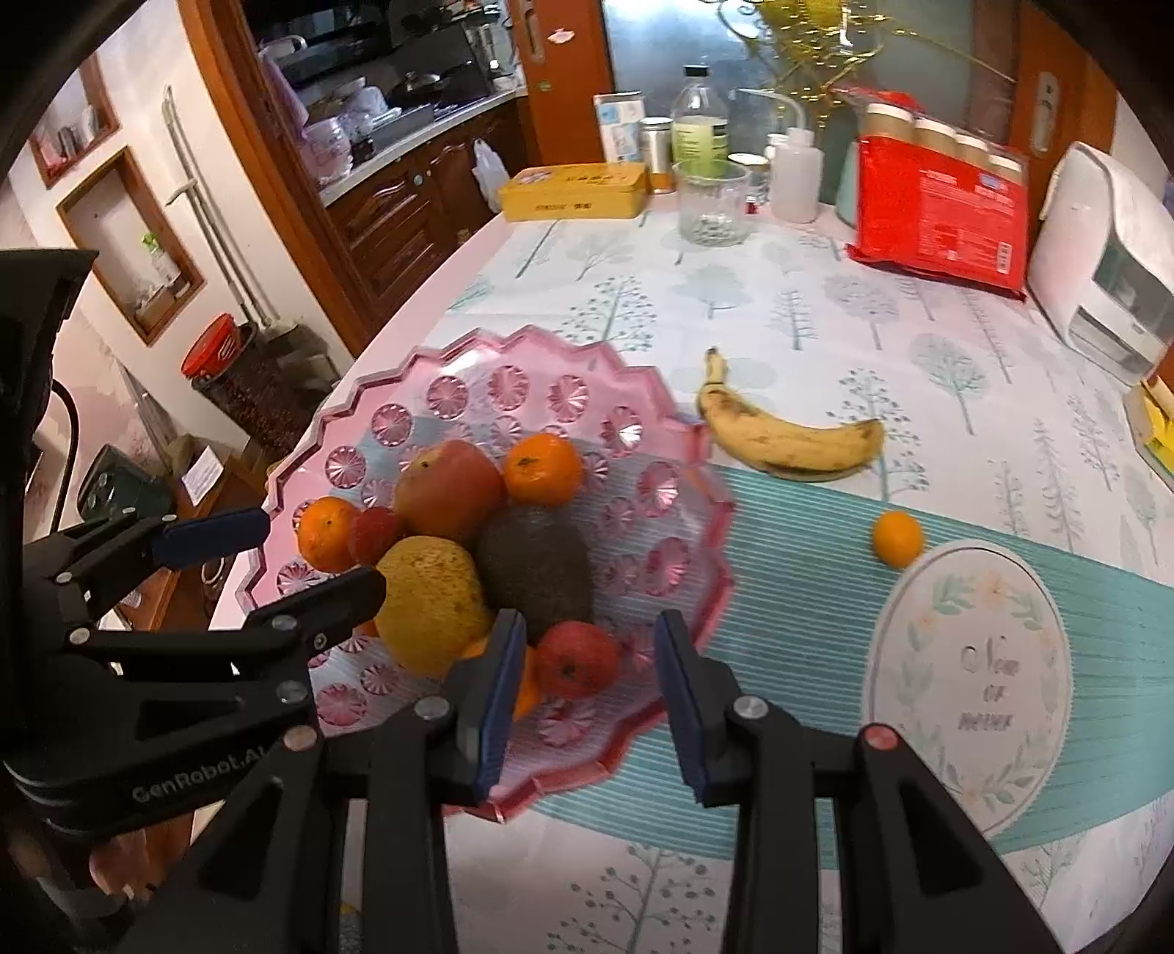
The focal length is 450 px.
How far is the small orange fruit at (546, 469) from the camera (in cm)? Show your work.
Real size: about 4.4 cm
Edge pixels: (503, 464), (582, 474)
Size in the image = sqrt((582 - 503)^2 + (474 - 464)^2) = 80 px
Depth = focal length * real size / size in the image = 450 * 4.4 / 80 = 24.8 cm
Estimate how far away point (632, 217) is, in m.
0.47
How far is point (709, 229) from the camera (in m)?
0.41
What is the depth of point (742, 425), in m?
0.26
